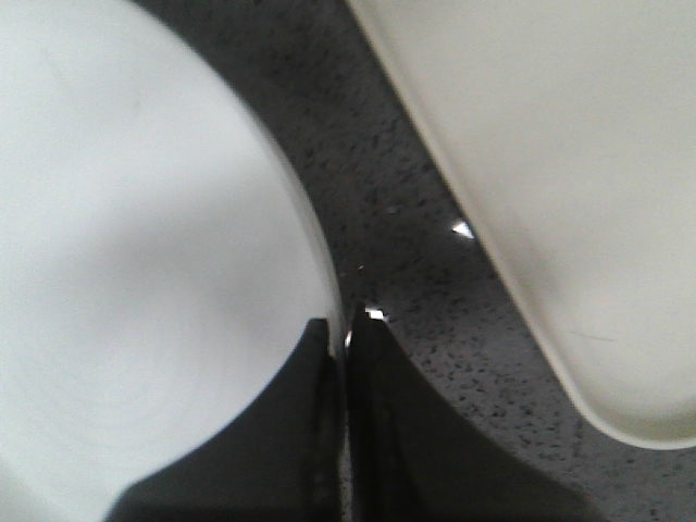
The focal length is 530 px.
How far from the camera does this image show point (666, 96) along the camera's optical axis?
0.509ft

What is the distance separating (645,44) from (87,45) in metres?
0.155

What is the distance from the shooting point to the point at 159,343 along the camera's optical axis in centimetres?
15.9

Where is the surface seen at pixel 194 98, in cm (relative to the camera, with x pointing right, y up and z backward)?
(-4.2, 3.7, -14.5)

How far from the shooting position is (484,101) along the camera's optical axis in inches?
6.35

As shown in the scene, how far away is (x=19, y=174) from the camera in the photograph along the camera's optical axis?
156 millimetres

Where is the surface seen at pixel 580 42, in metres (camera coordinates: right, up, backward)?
(0.066, 0.056, -0.155)

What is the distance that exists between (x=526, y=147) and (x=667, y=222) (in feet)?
0.158

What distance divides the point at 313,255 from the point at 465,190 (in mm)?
49

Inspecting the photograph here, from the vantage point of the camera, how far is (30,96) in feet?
0.491

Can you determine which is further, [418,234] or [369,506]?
[418,234]

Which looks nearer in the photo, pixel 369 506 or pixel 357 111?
pixel 369 506

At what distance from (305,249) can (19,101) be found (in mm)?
90

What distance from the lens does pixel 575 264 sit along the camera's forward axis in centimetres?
16.8

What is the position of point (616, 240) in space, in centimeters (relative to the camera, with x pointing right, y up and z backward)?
(8.2, -0.1, -16.6)

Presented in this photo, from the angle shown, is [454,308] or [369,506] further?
[454,308]

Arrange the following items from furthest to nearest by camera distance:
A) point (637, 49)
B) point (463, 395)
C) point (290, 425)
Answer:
point (463, 395), point (637, 49), point (290, 425)

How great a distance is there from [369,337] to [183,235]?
7.1 cm

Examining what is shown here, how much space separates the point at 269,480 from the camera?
6.1cm

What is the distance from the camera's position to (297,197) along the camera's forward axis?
0.565 ft

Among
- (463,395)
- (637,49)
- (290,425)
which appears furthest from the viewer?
(463,395)

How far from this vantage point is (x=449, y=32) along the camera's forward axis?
0.159m

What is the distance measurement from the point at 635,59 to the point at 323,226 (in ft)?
0.341
